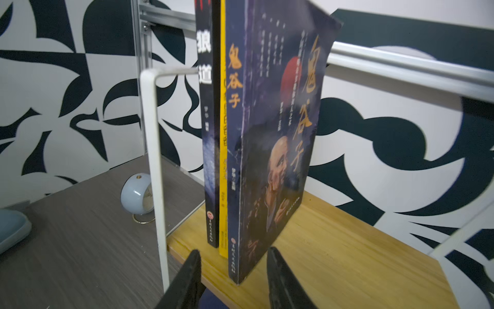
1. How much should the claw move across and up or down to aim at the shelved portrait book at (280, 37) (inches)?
Right: 1.2 in and up: 4.0 in.
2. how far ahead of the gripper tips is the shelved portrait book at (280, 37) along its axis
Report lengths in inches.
Around 2.6 in.
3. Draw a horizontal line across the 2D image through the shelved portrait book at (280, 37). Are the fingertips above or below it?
Below.
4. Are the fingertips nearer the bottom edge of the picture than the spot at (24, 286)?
No.
